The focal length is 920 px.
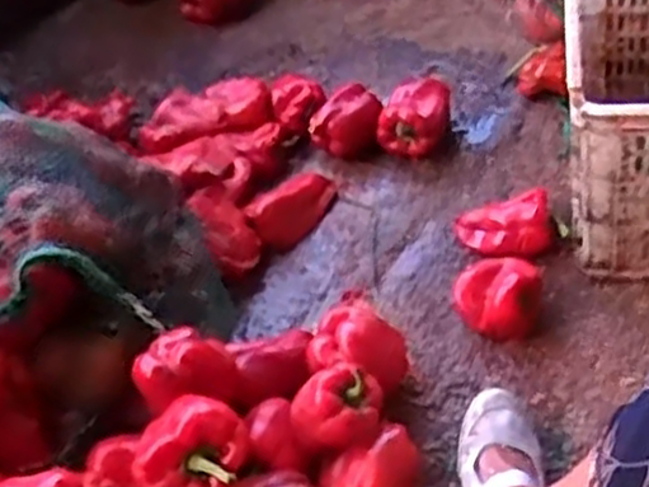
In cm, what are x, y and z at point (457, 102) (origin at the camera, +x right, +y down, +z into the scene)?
(21.7, -22.9, 148.0)

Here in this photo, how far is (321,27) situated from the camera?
5.506ft

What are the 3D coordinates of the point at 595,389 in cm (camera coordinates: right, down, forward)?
(31.6, 17.3, 104.4)

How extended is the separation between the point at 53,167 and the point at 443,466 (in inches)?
21.64

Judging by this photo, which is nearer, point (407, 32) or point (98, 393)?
point (98, 393)

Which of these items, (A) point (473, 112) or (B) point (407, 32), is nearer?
(A) point (473, 112)

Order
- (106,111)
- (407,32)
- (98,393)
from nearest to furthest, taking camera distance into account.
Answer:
(98,393)
(106,111)
(407,32)

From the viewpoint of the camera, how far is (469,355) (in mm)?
1140

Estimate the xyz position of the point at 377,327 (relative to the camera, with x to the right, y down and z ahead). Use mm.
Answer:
(64, 97, 1076)

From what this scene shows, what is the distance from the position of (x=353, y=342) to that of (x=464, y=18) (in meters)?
0.818

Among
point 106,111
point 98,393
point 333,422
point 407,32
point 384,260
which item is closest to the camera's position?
point 333,422

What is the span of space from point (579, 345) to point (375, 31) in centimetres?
79.3

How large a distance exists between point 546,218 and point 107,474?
0.609 m

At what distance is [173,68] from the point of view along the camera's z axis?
172.3 cm

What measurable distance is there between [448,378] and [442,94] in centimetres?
46.5

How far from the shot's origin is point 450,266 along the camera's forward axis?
125.0 centimetres

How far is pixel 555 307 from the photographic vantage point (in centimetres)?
116.4

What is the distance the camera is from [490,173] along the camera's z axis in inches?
54.54

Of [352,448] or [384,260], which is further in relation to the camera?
[384,260]

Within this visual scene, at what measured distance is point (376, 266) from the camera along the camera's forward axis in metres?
1.267

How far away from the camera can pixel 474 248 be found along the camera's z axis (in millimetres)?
1251

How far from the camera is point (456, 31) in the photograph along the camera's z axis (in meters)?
1.614

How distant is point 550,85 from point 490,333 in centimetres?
46.4
